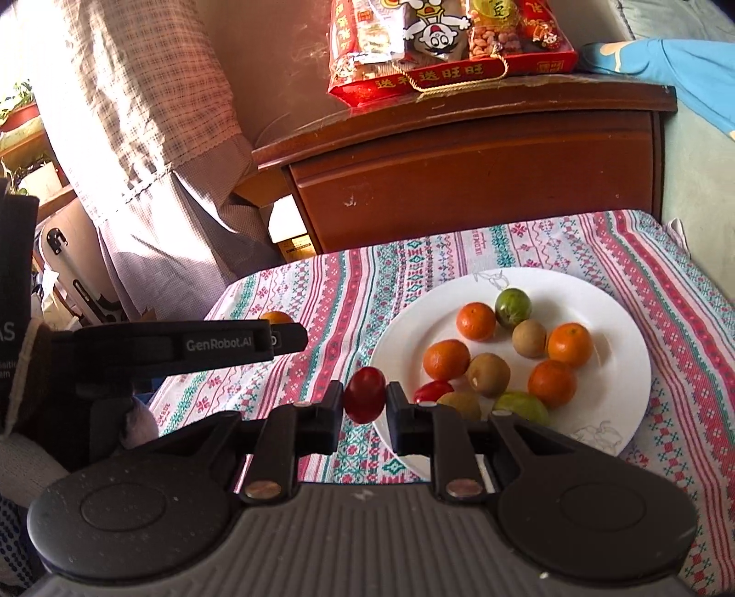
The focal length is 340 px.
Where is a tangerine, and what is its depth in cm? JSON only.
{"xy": [448, 357], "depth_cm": 21.4}
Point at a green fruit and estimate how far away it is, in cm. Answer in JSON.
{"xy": [537, 409], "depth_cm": 16.5}
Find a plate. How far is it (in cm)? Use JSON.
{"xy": [603, 415], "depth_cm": 16.0}
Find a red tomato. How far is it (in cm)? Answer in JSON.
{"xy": [363, 398], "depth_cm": 13.1}
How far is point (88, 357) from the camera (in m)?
0.085
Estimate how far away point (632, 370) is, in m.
0.168
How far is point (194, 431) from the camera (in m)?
0.076
